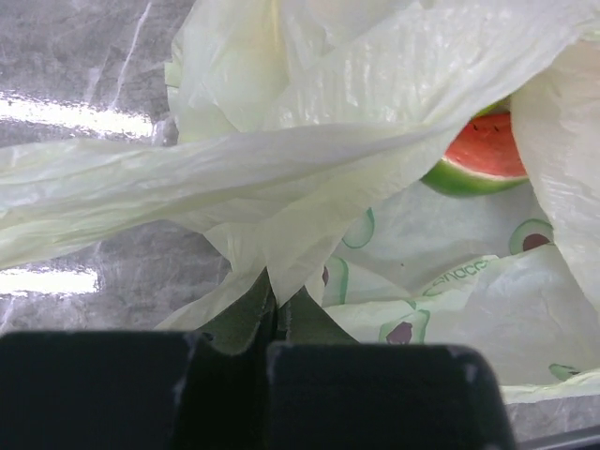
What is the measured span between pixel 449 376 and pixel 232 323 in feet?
0.202

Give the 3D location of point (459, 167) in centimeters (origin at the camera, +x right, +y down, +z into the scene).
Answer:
(11.6, -4.3, 26.4)

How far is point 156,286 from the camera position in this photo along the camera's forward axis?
23.3 centimetres

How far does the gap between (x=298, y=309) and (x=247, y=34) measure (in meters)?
0.167

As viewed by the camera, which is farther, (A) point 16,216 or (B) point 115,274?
(B) point 115,274

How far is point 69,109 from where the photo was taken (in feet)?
0.670

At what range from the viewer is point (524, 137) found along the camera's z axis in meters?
0.235

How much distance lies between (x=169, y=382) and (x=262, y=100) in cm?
19.0

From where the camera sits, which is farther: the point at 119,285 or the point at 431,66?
the point at 119,285

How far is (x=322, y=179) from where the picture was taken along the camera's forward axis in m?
0.167

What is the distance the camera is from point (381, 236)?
278 mm

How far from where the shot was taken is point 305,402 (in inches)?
1.19

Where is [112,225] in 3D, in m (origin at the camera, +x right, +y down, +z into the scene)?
(-0.108, -0.001, 0.210)

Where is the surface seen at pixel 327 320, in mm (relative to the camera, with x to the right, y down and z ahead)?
(7, 23, 89)

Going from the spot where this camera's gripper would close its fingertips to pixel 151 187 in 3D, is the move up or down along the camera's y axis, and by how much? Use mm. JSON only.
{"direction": "up", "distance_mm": 39}

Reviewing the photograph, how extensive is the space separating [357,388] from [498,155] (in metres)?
0.276

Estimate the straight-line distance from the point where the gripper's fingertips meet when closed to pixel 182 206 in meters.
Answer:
0.084

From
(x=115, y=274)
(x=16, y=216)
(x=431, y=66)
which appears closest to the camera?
(x=431, y=66)

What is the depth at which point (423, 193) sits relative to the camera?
0.933ft

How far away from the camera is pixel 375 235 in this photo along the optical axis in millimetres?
277

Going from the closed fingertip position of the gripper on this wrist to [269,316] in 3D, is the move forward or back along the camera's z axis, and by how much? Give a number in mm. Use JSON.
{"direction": "back", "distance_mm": 57}

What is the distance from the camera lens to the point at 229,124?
0.676ft

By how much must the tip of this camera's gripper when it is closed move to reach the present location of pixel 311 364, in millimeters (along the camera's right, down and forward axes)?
(7, -6, -117)

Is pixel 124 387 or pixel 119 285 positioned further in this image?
pixel 119 285

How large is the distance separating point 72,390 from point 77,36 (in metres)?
0.233

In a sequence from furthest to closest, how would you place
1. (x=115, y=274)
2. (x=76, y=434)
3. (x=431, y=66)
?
(x=115, y=274) → (x=431, y=66) → (x=76, y=434)
